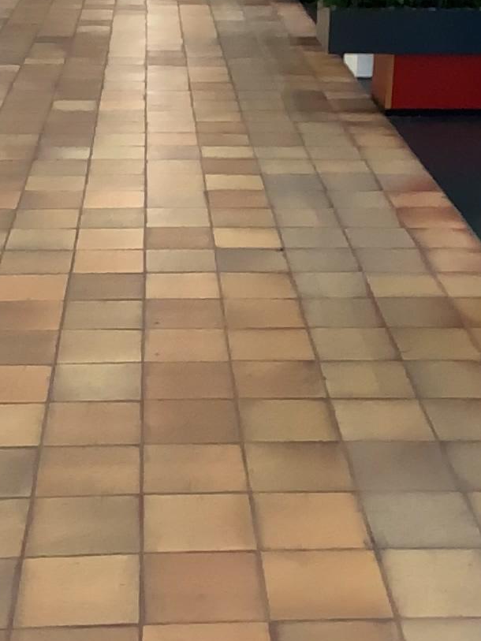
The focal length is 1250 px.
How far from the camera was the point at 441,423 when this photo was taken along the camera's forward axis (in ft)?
10.8

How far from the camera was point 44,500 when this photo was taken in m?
2.89

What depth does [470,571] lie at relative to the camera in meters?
2.66

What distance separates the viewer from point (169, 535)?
2.77m

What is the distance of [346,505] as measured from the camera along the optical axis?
2893 mm

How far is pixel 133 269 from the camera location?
167 inches

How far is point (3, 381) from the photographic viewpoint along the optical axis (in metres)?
3.45

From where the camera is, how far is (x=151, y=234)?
454 cm

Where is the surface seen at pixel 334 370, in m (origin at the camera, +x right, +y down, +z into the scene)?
(0.27, 0.14, 3.57)

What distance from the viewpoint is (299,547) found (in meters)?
2.73
